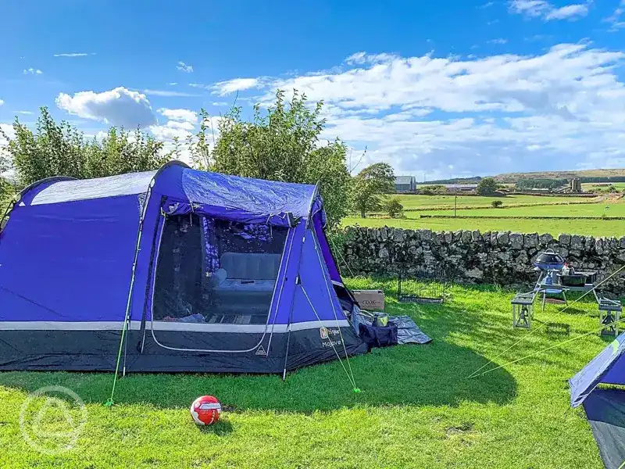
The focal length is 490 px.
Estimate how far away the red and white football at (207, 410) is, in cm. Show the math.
Endpoints: (190, 410), (221, 410)
Actual span ≈ 26.6 cm
Apparent span = 221 - 190 = 31 px
Depth = focal length · actual span / apparent span = 490 · 26.6 / 31 = 420.5 cm
